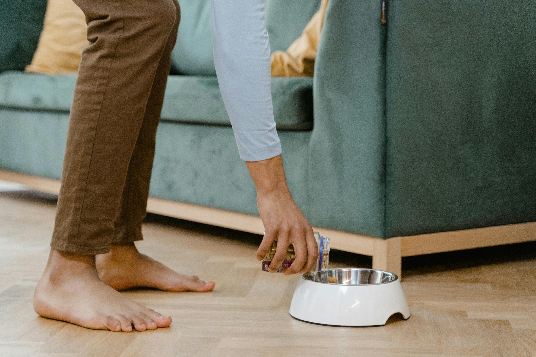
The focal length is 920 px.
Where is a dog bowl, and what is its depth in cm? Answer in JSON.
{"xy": [349, 298], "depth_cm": 162.3}
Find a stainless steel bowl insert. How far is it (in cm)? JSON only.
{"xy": [356, 276], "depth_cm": 177.9}
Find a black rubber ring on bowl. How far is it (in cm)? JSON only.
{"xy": [340, 325], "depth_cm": 161.9}
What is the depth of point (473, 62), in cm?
200.8
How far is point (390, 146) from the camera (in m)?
1.88
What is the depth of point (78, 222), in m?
1.58
